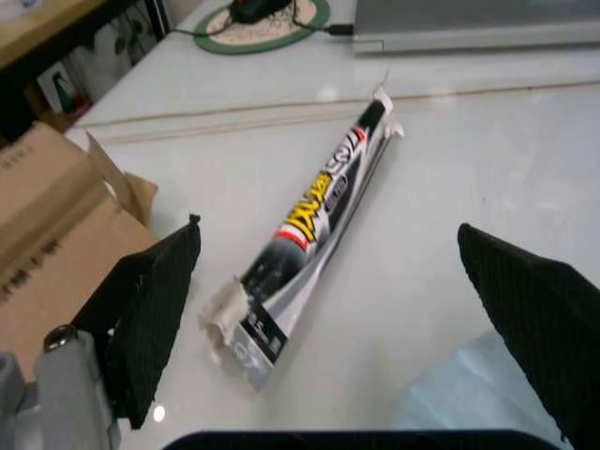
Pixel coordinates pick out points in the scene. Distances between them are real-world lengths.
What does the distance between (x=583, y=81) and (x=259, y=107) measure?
0.313 metres

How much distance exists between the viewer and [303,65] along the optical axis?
0.373m

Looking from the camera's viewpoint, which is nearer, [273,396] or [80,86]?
[273,396]

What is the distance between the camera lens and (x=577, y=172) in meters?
0.218

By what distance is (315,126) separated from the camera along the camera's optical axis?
290 millimetres

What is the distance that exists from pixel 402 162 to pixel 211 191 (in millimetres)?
158

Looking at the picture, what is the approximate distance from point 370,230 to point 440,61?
22.1 centimetres

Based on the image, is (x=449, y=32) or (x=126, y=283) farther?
(x=449, y=32)

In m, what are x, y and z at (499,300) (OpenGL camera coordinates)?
(0.066, -0.018, -0.099)

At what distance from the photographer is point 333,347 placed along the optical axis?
16.3 cm

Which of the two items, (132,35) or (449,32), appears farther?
(132,35)

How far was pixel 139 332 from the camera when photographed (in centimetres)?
7.6

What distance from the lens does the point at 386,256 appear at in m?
0.193

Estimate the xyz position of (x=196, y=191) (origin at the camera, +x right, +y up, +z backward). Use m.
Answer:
(-0.086, 0.022, -0.253)

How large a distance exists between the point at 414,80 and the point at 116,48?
233.8 centimetres

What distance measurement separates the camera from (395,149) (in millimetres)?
256

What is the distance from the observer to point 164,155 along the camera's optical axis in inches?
11.45
